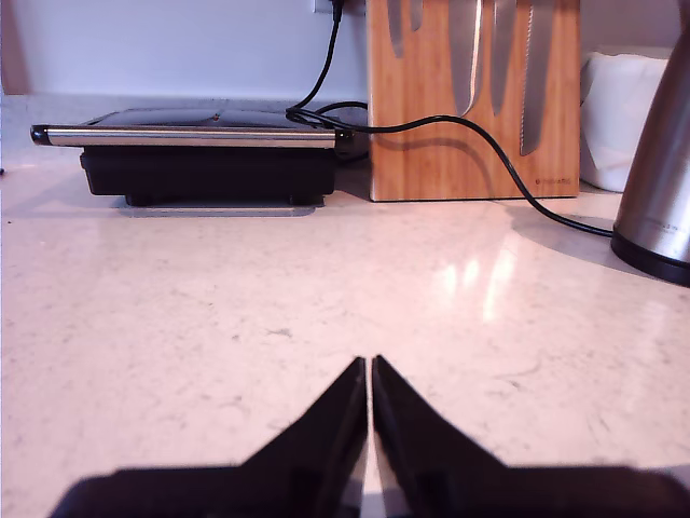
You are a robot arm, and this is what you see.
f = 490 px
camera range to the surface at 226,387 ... 272mm
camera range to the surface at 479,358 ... 308mm
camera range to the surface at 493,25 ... 618mm
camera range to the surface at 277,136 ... 494mm
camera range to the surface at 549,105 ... 649mm
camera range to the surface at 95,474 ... 213mm
